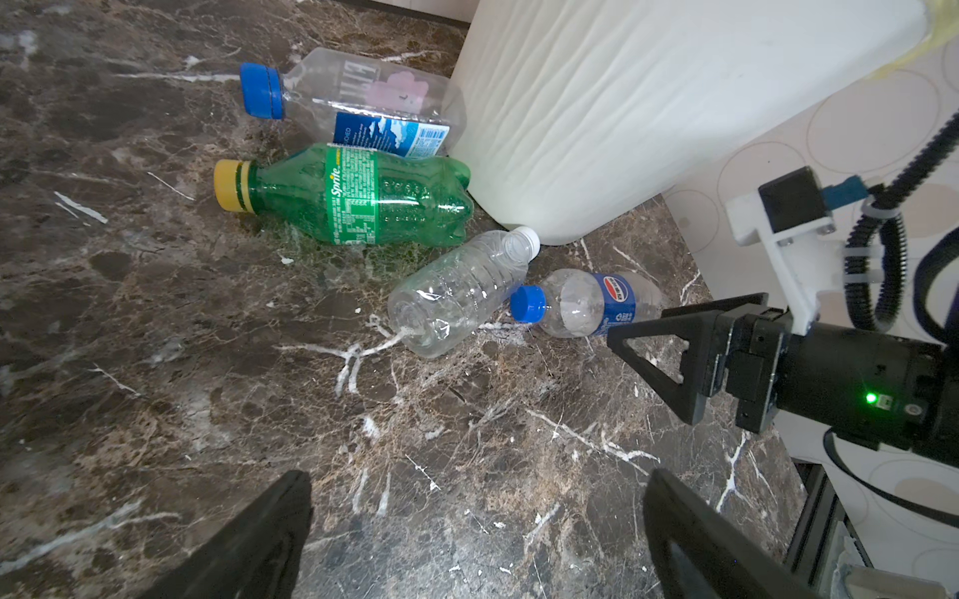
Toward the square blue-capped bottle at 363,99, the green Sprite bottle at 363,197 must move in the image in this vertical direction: up.
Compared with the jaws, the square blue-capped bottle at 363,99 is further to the left in the image.
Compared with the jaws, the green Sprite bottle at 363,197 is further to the left in the image.
